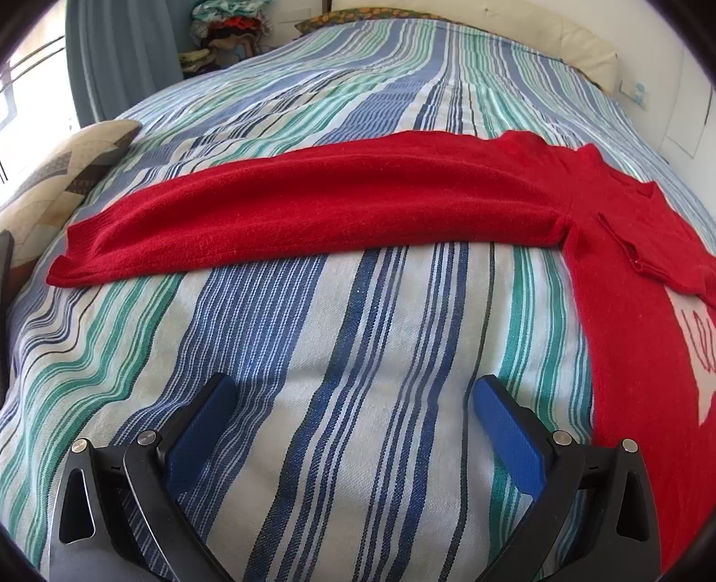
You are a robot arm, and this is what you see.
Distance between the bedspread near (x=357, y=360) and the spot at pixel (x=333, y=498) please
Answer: 0.045 m
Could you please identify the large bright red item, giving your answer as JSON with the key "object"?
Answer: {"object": "long-sleeved top"}
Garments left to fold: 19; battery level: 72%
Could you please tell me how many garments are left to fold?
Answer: 19 garments
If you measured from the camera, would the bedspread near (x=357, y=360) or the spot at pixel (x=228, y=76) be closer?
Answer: The bedspread near (x=357, y=360)
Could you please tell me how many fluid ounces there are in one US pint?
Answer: There are 16 US fluid ounces in one US pint.
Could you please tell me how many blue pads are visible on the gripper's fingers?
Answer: Two blue pads
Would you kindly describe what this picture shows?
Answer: A red long-sleeved top lies spread out on a bed with a blue, green and white striped cover, with the open gripper in the foreground.
